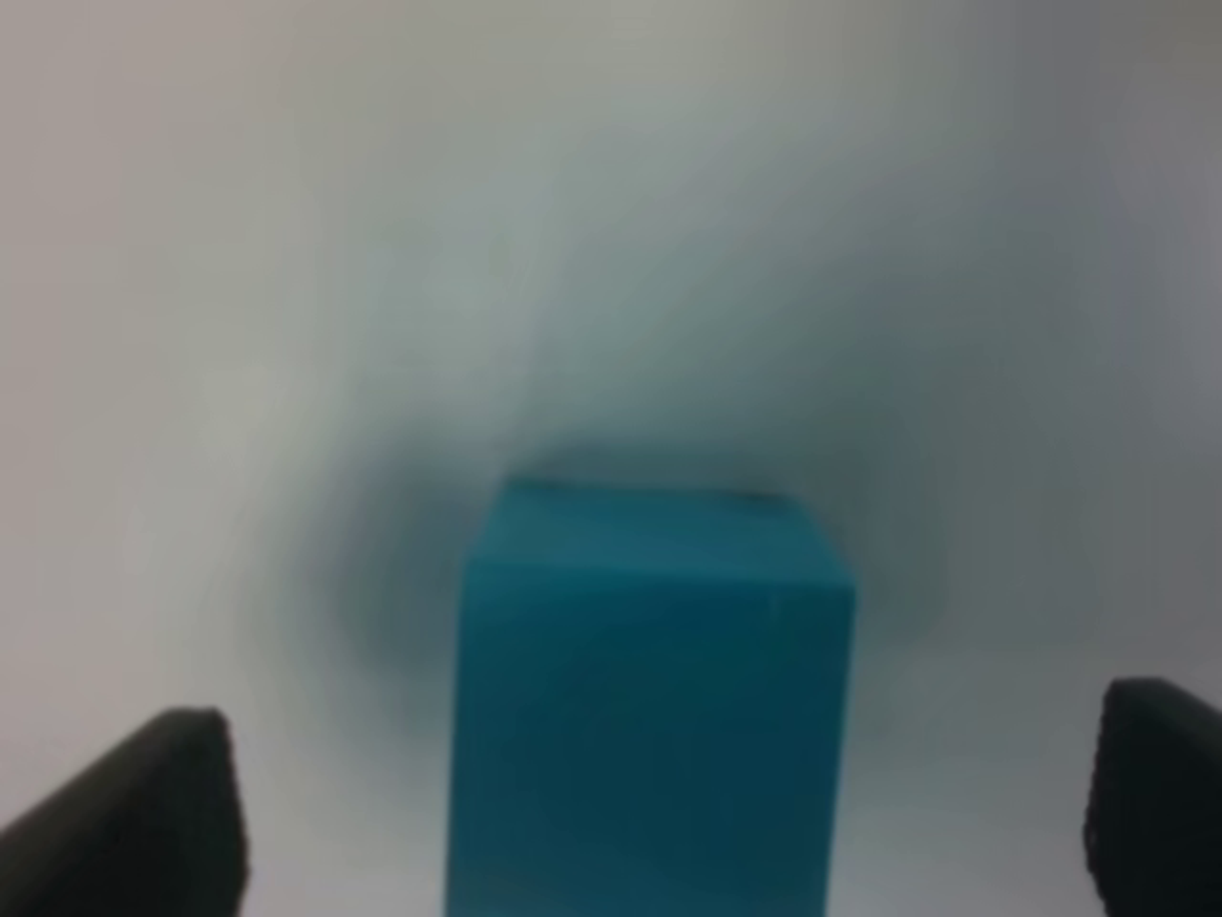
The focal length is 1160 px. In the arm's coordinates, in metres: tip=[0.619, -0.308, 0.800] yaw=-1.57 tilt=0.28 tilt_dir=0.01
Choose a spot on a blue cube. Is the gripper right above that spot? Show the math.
Blue cube: at (648, 709)
Going straight down, the gripper lands at: (639, 749)
Error right in the image ≈ 0.001 m
Error up in the image ≈ 0.006 m
Image right, in the arm's axes = (cos(yaw), sin(yaw)) = (cos(-1.57), sin(-1.57)) = (0.001, -1.000)
Image up, in the arm's axes = (-sin(yaw), cos(yaw)) = (1.000, 0.001)
Move = error right × image right + error up × image up = 0.001 × (0.001, -1.000) + 0.006 × (1.000, 0.001) = (0.006, -0.001) m
Goal = tip + move = (0.619, -0.308) + (0.006, -0.001) = (0.625, -0.309) m
Distance to move = √(0.006² + (-0.001)²) = 0.006 m
Lined up (within 0.02 m)? 0.006 < 0.02, so yes
